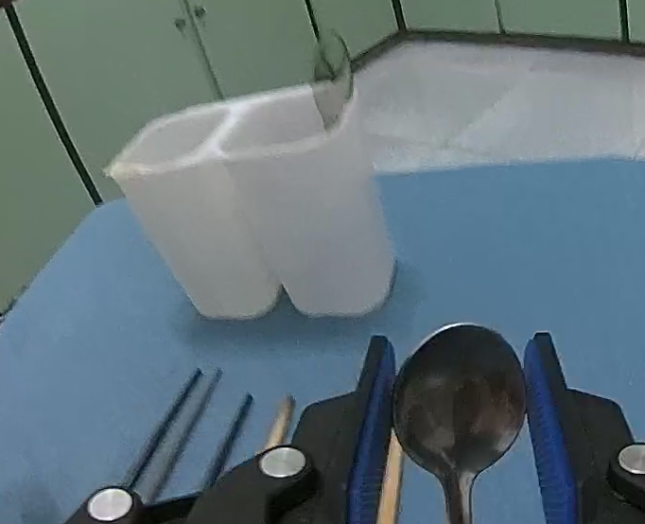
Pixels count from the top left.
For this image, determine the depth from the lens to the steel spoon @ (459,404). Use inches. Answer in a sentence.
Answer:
It's about 4.5 inches away.
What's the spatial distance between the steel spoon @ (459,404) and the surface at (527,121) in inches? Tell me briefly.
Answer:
Approximately 59.1 inches.
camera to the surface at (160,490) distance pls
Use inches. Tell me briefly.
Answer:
11.9 inches from the camera.
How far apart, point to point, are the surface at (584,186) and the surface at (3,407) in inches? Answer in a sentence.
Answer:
It comes to 18.7 inches.
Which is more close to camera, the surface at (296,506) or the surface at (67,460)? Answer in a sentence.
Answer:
That would be the surface at (296,506).
